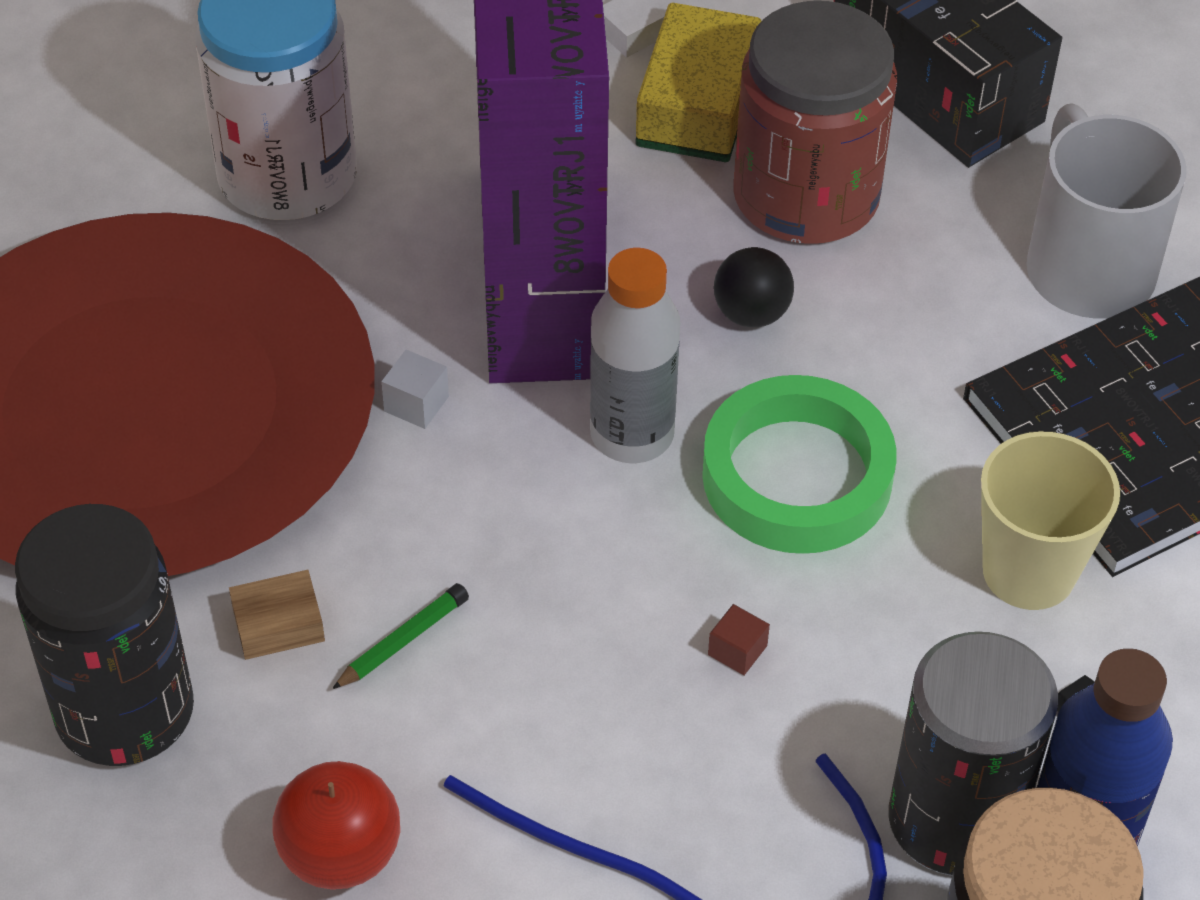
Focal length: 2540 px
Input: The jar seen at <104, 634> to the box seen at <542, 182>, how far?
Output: The distance from the jar seen at <104, 634> to the box seen at <542, 182> is 0.32 m.
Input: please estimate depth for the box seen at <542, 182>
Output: From the lens, the box seen at <542, 182> is about 1.29 m away.
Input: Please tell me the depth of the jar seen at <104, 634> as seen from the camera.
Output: The jar seen at <104, 634> lies at roughly 1.17 m from the camera.
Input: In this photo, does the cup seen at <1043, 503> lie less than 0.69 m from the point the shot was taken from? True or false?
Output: False
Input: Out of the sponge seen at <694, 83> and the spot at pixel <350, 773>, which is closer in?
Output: Depth-wise, of the sponge seen at <694, 83> and the spot at pixel <350, 773>, the nearer is the spot at pixel <350, 773>.
